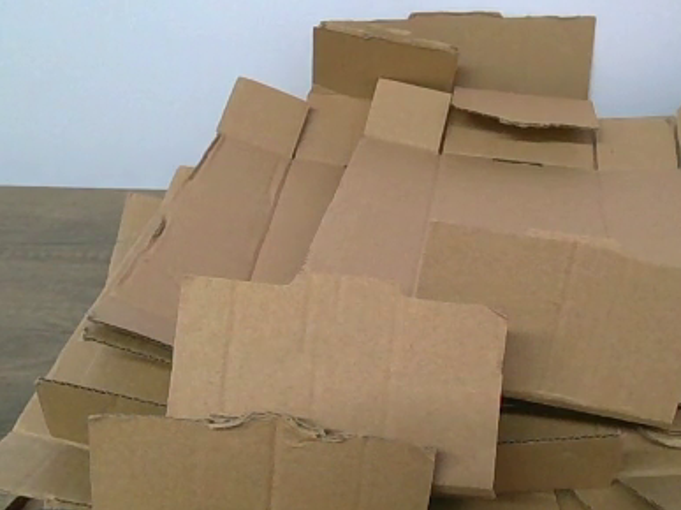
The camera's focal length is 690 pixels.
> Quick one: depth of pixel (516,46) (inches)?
It's 17.5 inches away.
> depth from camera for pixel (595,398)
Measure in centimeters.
Roughly 21.2 centimeters.
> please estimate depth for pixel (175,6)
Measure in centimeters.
Roughly 48.0 centimeters.
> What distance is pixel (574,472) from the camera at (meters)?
It's about 0.216 meters away.
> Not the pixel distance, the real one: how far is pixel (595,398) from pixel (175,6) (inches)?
15.4 inches
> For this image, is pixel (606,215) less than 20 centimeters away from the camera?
no
